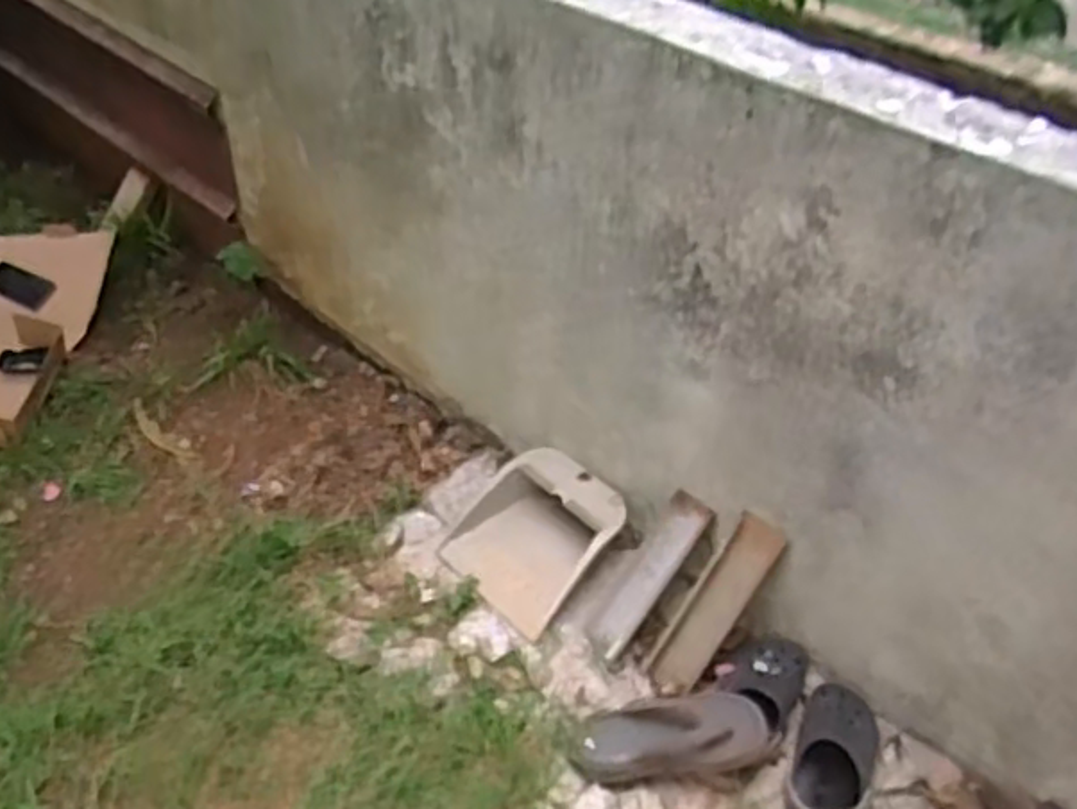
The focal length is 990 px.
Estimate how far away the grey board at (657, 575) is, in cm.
155.7
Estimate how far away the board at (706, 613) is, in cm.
149.7
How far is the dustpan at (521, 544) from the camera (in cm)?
165.3
